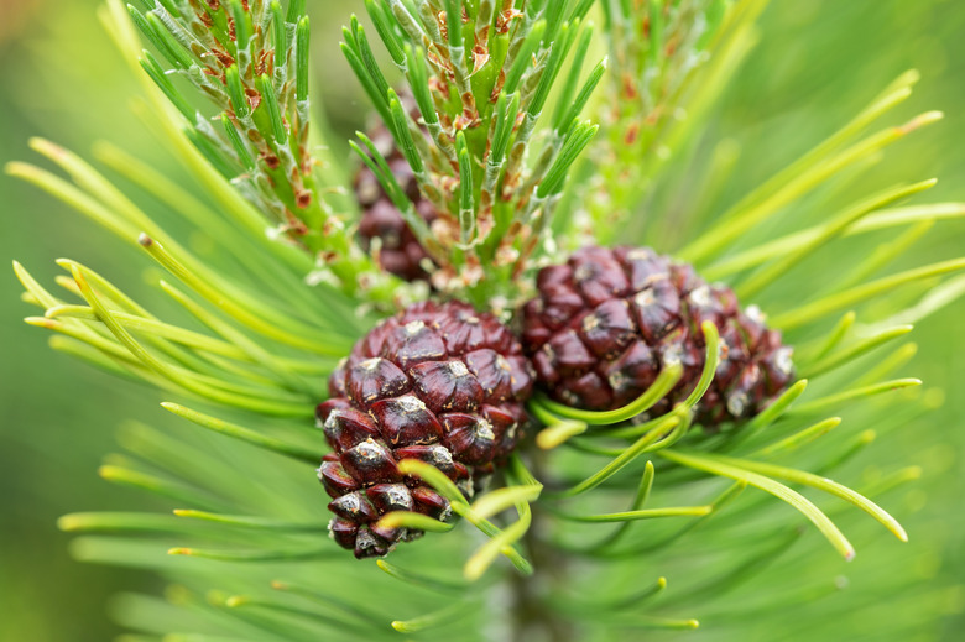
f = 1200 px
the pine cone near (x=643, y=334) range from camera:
16.0 centimetres
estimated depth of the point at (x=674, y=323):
16.0 centimetres
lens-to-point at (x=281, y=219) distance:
16.4 centimetres
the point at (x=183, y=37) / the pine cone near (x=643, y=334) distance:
7.0 centimetres
